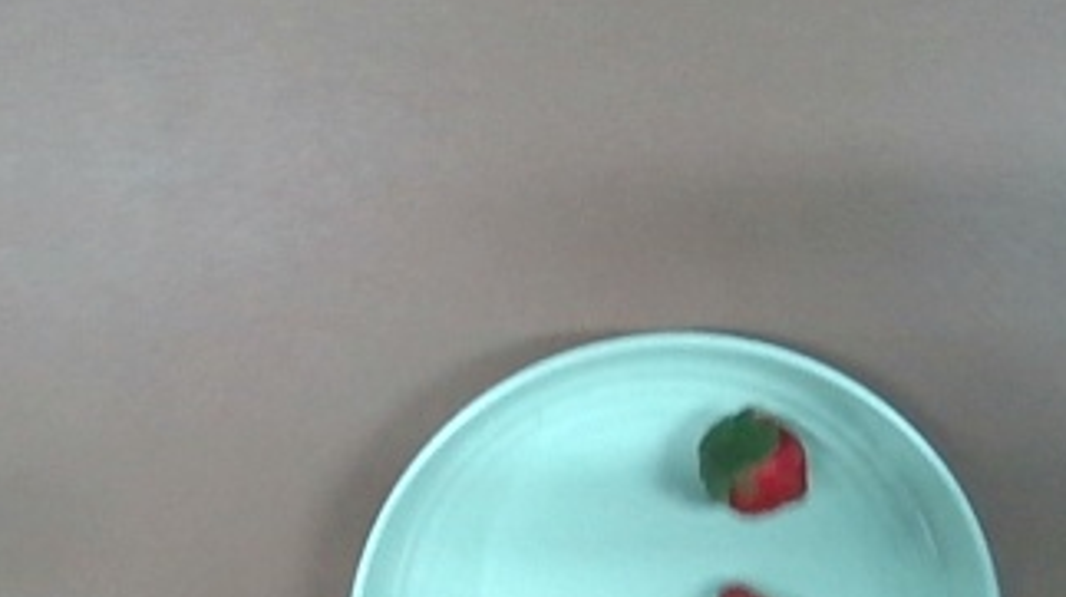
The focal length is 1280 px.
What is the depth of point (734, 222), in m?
0.39
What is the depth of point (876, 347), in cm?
39.7
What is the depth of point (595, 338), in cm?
40.0
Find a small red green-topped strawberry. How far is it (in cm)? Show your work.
Pixel: (754, 460)
Opposite edges: (701, 461), (806, 461)
Size in pixels = 806 − 701 = 105 px
Actual size ≈ 3.0 cm
Distance from the camera = focal length × actual size / size in pixels = 1280 × 3.0 / 105 = 36.6 cm
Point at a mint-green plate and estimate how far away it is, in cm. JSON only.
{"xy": [546, 559], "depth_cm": 41.0}
